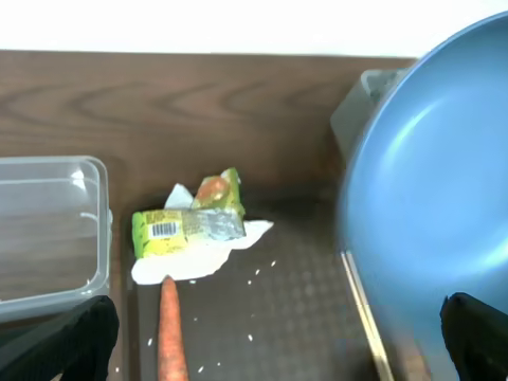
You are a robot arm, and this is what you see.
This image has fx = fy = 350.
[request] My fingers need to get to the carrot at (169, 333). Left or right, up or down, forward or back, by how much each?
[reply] left by 11.1 cm, down by 20.7 cm and forward by 17.3 cm
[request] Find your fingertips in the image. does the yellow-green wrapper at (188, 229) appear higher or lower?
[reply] higher
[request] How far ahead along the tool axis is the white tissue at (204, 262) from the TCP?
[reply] about 24.4 cm
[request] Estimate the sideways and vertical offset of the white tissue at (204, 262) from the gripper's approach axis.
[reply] left by 8.7 cm and down by 17.3 cm
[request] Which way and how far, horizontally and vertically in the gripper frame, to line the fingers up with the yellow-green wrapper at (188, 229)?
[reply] left by 10.4 cm and down by 13.8 cm
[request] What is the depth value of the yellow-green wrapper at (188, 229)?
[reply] about 38.9 cm
